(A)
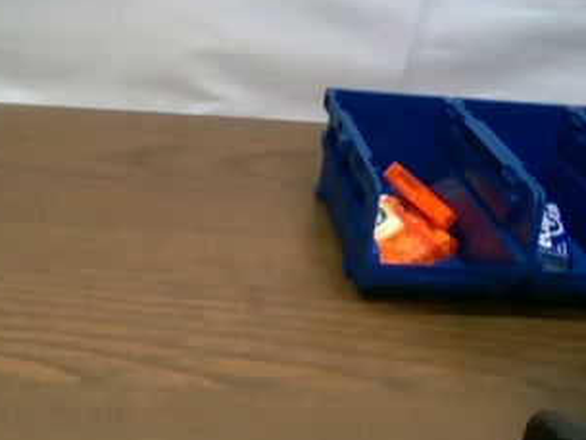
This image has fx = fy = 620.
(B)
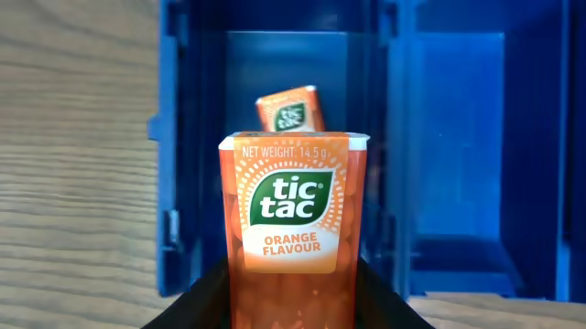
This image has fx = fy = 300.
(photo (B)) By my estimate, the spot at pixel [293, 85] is 20.1 cm from the camera.
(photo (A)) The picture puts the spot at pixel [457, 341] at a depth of 38.5 cm.
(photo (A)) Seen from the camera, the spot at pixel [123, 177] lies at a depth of 48.9 cm.
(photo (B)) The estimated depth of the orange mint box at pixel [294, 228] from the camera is 7.4 cm.
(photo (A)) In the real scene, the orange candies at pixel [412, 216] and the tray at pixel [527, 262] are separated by 8.1 cm, point to point.
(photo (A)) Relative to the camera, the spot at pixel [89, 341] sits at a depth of 33.3 cm.
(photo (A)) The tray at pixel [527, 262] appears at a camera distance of 38.4 cm.
